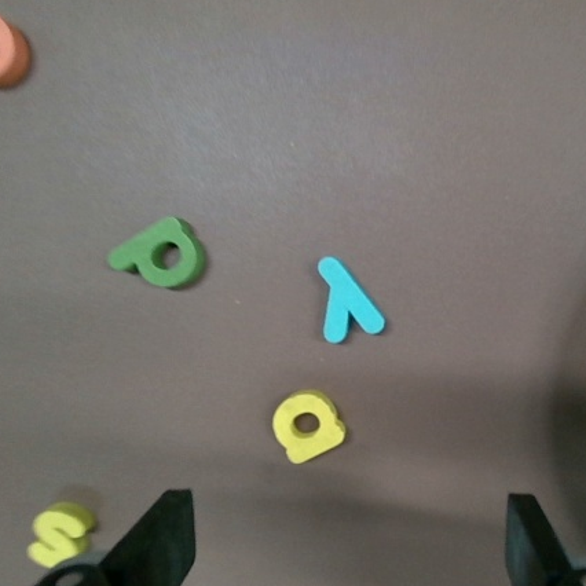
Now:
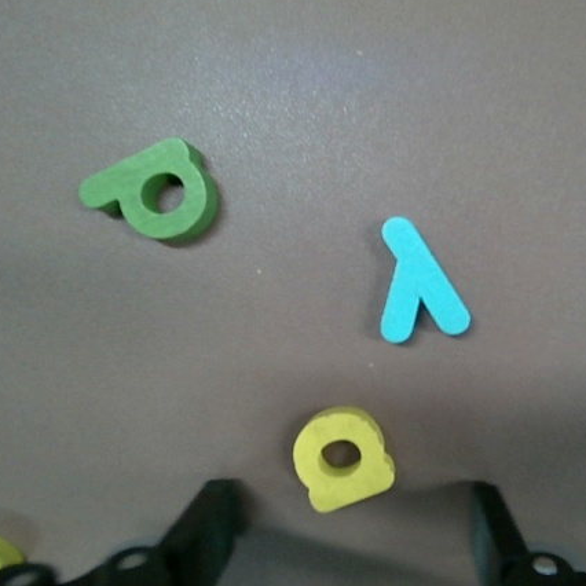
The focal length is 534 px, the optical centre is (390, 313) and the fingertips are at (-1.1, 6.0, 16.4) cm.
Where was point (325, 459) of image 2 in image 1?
[296, 426]
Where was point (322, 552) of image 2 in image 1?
[301, 491]
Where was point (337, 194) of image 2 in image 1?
[287, 244]
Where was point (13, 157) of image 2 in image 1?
[58, 238]
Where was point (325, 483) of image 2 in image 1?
[297, 443]
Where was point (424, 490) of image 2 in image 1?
[367, 441]
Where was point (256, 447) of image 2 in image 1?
[248, 423]
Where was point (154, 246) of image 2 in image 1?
[163, 292]
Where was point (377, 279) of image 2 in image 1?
[319, 300]
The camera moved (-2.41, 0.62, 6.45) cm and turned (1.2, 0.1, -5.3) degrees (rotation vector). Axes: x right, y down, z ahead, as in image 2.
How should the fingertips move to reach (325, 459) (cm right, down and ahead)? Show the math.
In image 1: (296, 426)
Lens distortion: small
Corrected for the turn = (296, 426) rotated by (-1.2, -0.1, 5.3) degrees = (284, 428)
Shift in x = 284 - 325 = -41 px
Pixels from centre = 284 - 390 = -106 px
Depth = (focal length * move right - pixels from centre * move ahead) / shift = (534 * (-2.41) - (-106) * 6.45) / (-41) = (-1286.94 - (-683.7)) / (-41) = -603.24 / (-41) = 14.7 cm
Right of the camera = (x - centre x) * depth / focal length = (325 - 390) * 14.7 / 534 = -1.8 cm
Down from the camera = (y - centre y) * depth / focal length = (459 - 313) * 14.7 / 534 = 4.0 cm
From the fingertips = (right, down, depth) - fingertips = (-1.8, 4.0, 14.7) - (-1.1, 6.0, 16.4) = (-0.7, -2.0, -1.7) cm
Between the fingers? no
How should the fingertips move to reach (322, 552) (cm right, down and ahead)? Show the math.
In image 1: (301, 491)
Lens distortion: small
Corrected for the turn = (301, 491) rotated by (-1.2, -0.1, 5.3) degrees = (283, 494)
Shift in y = 494 - 552 = -58 px
Pixels from centre = 494 - 313 = 181 px
Depth = (focal length * move down - pixels from centre * move ahead) / shift = (534 * 0.62 - 181 * 6.45) / (-58) = (331.08 - 1167.45) / (-58) = -836.37 / (-58) = 14.4 cm
Right of the camera = (x - centre x) * depth / focal length = (322 - 390) * 14.4 / 534 = -1.8 cm
Down from the camera = (y - centre y) * depth / focal length = (552 - 313) * 14.4 / 534 = 6.4 cm
From the fingertips = (right, down, depth) - fingertips = (-1.8, 6.4, 14.4) - (-1.1, 6.0, 16.4) = (-0.7, 0.4, -2.0) cm
Between the fingers? yes
